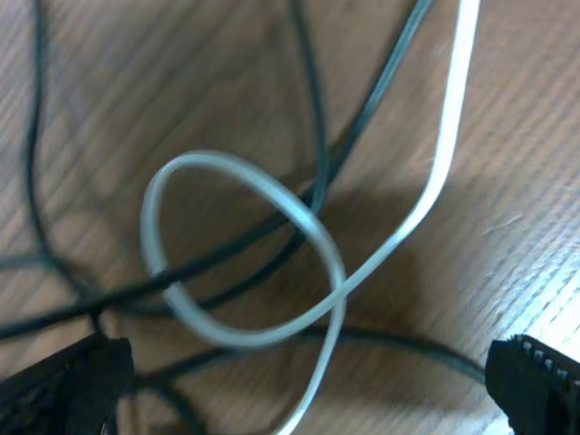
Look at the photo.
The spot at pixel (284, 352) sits 6 in from the camera.
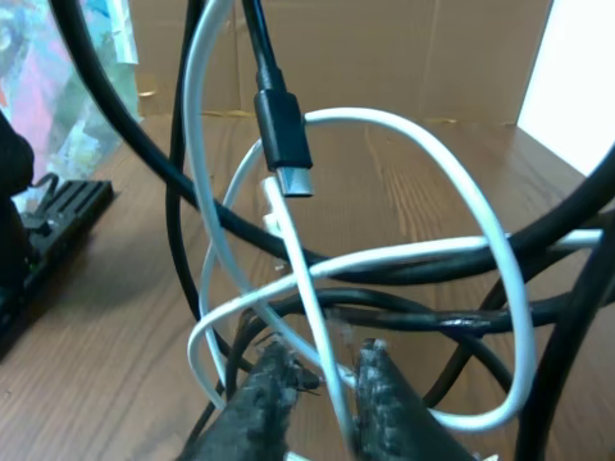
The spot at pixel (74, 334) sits 14 in from the camera.
